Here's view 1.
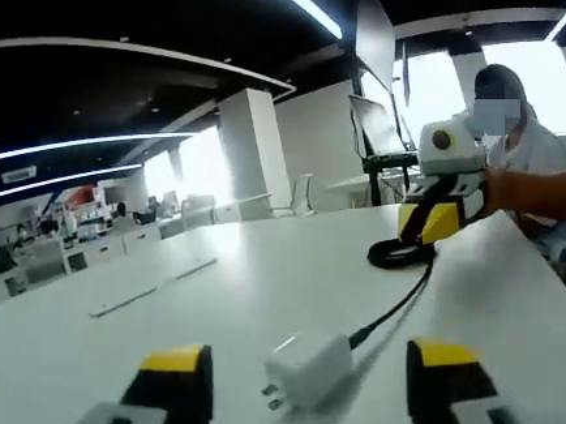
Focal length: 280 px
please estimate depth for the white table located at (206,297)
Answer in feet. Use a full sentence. The range from the camera to the white table located at (206,297) is 1.2 ft.
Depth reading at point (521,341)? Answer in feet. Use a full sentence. Point (521,341) sits 0.4 ft from the camera.
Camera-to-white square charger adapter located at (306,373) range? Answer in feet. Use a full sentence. The white square charger adapter located at (306,373) is at a depth of 0.4 ft.
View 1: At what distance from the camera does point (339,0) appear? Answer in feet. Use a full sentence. Measured from the camera, point (339,0) is 8.5 ft away.
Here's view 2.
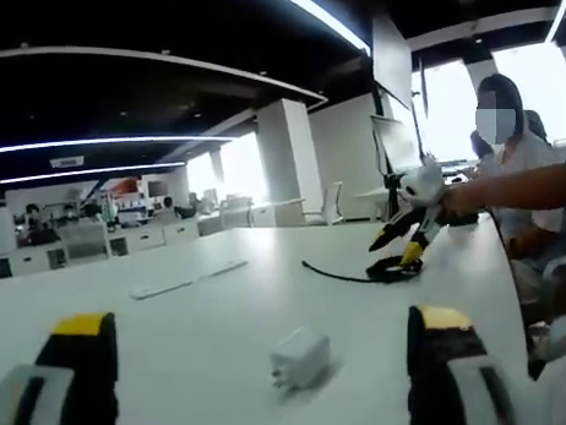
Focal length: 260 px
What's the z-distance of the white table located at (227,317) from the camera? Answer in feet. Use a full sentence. The distance from the camera to the white table located at (227,317) is 1.1 ft.
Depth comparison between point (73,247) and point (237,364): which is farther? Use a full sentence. Comparing point (237,364) and point (73,247), the more distant object is point (73,247).
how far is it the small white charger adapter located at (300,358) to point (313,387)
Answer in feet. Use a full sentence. Point (313,387) lies at a distance from the small white charger adapter located at (300,358) of about 0.1 ft.
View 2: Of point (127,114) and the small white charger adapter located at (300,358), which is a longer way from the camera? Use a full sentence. Of point (127,114) and the small white charger adapter located at (300,358), the one sitting further away is point (127,114).
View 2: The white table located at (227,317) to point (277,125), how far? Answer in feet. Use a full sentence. In the real scene, the white table located at (227,317) and point (277,125) are separated by 15.1 ft, point to point.
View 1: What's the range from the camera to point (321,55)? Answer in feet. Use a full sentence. Point (321,55) lies at roughly 12.9 ft from the camera.
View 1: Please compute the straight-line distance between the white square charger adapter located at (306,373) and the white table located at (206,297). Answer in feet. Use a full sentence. In the real scene, the white square charger adapter located at (306,373) and the white table located at (206,297) are separated by 0.9 ft, point to point.
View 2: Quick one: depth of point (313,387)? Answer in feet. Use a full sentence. The distance between the lens and point (313,387) is 0.6 ft.
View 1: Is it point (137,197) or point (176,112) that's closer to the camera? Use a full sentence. Looking at point (137,197) and point (176,112), what sits nearer the lens is point (176,112).
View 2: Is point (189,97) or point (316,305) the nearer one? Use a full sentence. From the camera's viewpoint, the closer of point (189,97) and point (316,305) is point (316,305).
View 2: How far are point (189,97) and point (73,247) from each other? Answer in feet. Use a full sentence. A string stretched from point (189,97) to point (73,247) would measure 10.7 ft.
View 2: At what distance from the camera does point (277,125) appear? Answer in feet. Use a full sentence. The depth of point (277,125) is 15.1 ft.
